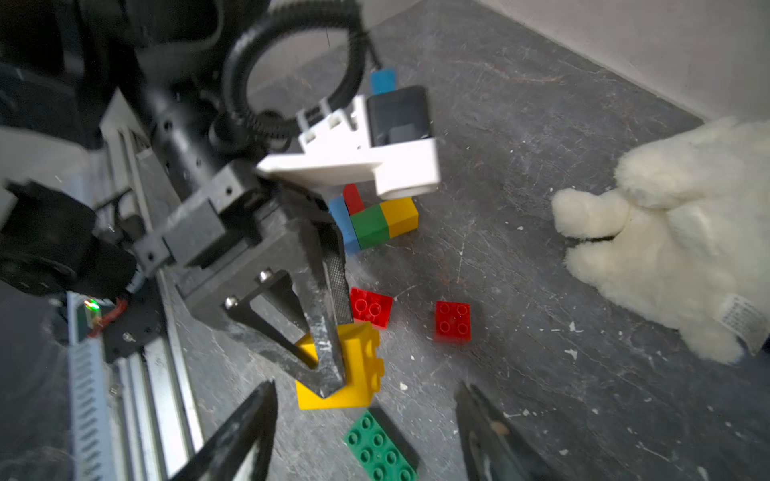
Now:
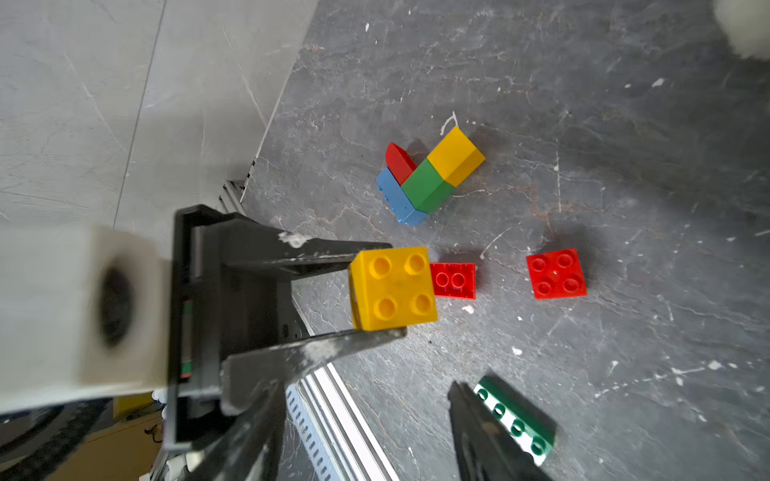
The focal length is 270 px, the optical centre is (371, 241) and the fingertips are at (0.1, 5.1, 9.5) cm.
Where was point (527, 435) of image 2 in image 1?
[399, 465]
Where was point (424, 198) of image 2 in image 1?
[366, 233]
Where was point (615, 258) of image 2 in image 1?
[484, 326]
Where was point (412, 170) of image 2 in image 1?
[362, 208]
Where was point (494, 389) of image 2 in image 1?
[377, 420]
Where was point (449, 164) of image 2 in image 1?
[395, 216]
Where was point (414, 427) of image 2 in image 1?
[275, 464]
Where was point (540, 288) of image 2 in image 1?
[442, 326]
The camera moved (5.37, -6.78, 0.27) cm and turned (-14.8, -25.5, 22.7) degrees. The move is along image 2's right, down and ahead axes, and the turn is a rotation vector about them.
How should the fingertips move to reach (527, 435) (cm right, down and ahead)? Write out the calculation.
In image 1: (399, 465)
Lens distortion: small
Without the rotation = (399, 465) rotated by (14.8, 25.5, -22.7) degrees = (599, 349)
Shift in y = 349 - 435 = -86 px
Pixels from centre = 349 - 241 = 108 px
Depth = (focal length · move down - pixels from centre · move ahead) / shift = (270 · (-6.78) - 108 · 0.27) / (-86) = (-1830.6 - 29.16) / (-86) = -1859.76 / (-86) = 21.6 cm
Right of the camera ≈ 12.6 cm
Down from the camera ≈ 14.6 cm
Offset = (right, down, depth) - fingertips = (12.6, 14.6, 21.6) - (0.1, 5.1, 9.5) = (12.5, 9.5, 12.1) cm
Is that point where the fingertips would close? no
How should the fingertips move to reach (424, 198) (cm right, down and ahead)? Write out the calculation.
In image 1: (366, 233)
Lens distortion: small
Without the rotation = (366, 233) rotated by (14.8, 25.5, -22.7) degrees = (475, 134)
Shift in y = 134 - 198 = -64 px
Pixels from centre = 134 - 241 = -107 px
Depth = (focal length · move down - pixels from centre · move ahead) / shift = (270 · (-6.78) - (-107) · 0.27) / (-64) = (-1830.6 - (-28.89)) / (-64) = -1801.71 / (-64) = 28.2 cm
Right of the camera ≈ 5.6 cm
Down from the camera ≈ -4.1 cm
Offset = (right, down, depth) - fingertips = (5.6, -4.1, 28.2) - (0.1, 5.1, 9.5) = (5.5, -9.2, 18.7) cm
Is that point where the fingertips would close? no
